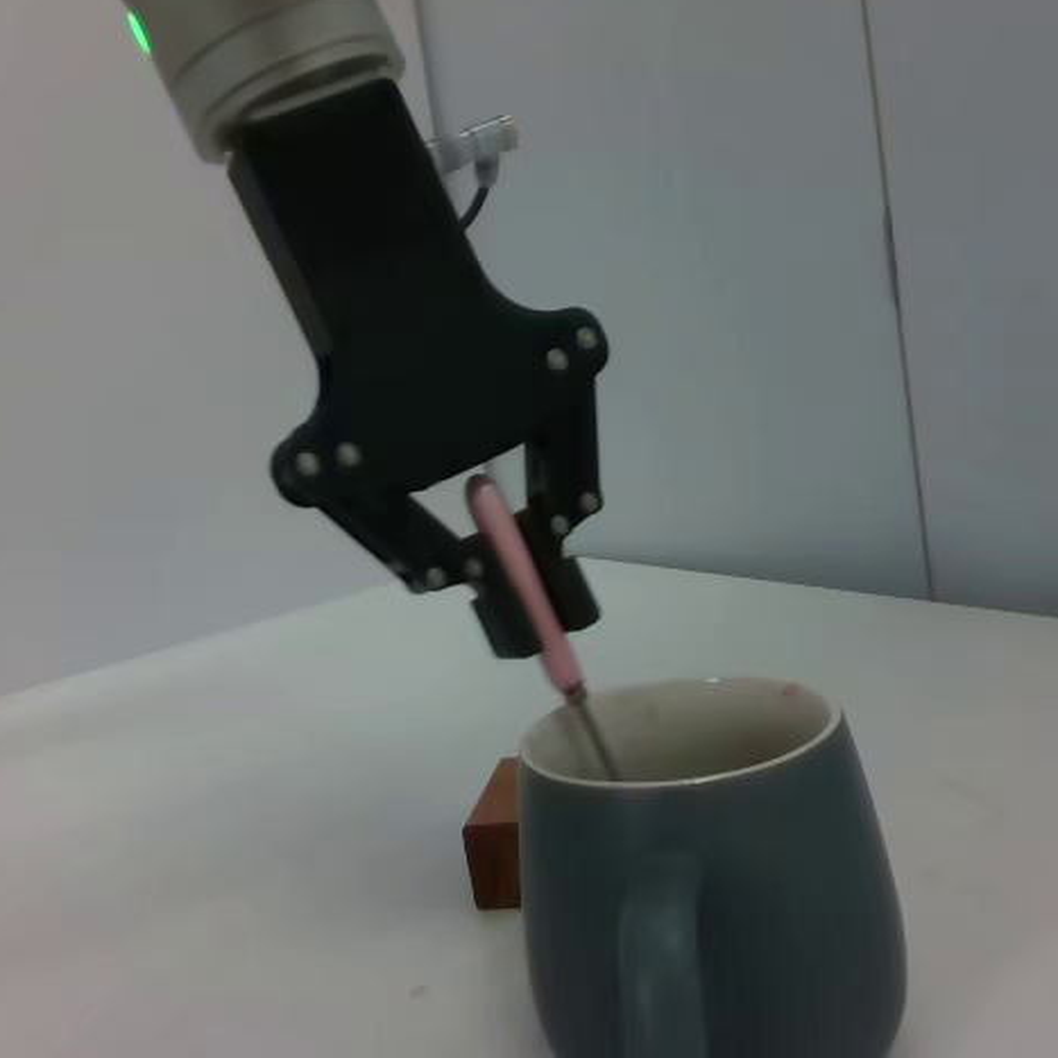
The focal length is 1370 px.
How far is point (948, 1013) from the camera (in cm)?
36.1
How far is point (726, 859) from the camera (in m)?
0.30
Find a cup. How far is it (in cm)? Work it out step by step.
Location: (710, 905)
Edges: (522, 867), (889, 867)
Size in the image = 889 − 522 = 367 px
Physical size ≈ 8.7 cm
Distance = focal length × physical size ÷ size in the image = 1370 × 8.7 ÷ 367 = 32.5 cm
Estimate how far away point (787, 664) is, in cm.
67.6
